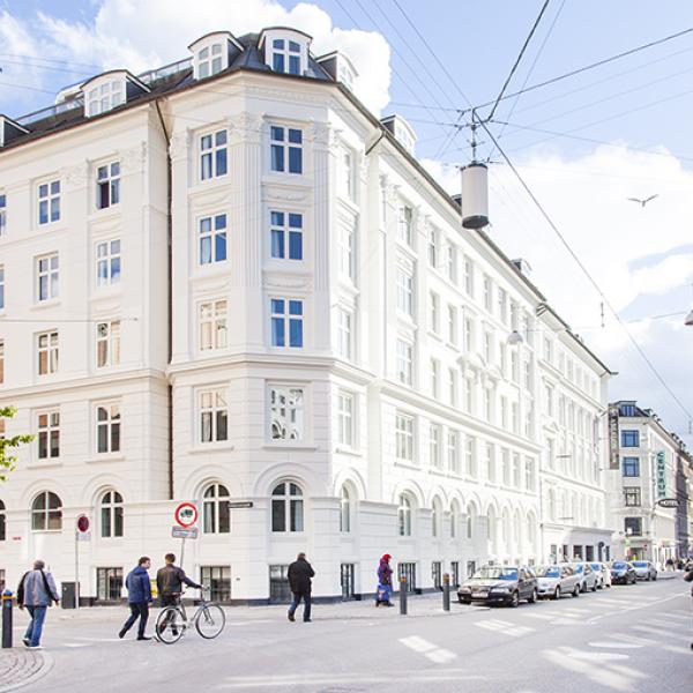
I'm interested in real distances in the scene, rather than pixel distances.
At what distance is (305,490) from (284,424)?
2.22 metres

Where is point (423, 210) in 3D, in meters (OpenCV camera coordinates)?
(3.32, -5.87, 44.06)

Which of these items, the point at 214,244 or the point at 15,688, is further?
the point at 214,244

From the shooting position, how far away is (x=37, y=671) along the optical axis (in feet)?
48.7

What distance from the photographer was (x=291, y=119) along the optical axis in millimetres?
34344

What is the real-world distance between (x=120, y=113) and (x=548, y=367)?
128 ft

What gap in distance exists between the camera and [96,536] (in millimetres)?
34844

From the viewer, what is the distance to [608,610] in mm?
29266

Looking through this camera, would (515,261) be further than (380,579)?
Yes

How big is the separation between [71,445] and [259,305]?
8806mm

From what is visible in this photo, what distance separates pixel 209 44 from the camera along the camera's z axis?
35.6 metres

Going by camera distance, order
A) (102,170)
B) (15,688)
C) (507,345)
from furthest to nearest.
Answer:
(507,345)
(102,170)
(15,688)

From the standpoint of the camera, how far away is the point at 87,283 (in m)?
36.5

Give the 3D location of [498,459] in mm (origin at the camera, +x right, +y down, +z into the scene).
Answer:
(7988, 5922, 53562)

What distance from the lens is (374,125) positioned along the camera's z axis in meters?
38.0

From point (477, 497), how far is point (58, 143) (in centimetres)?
2534

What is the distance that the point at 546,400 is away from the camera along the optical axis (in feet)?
223

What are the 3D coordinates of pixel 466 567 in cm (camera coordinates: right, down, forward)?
(541, 1001, 4609)

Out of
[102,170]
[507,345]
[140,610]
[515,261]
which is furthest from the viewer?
[515,261]

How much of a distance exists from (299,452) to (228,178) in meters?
9.39

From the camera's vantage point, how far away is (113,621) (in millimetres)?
26062

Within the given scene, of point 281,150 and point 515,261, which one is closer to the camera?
point 281,150

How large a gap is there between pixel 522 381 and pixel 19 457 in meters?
31.9
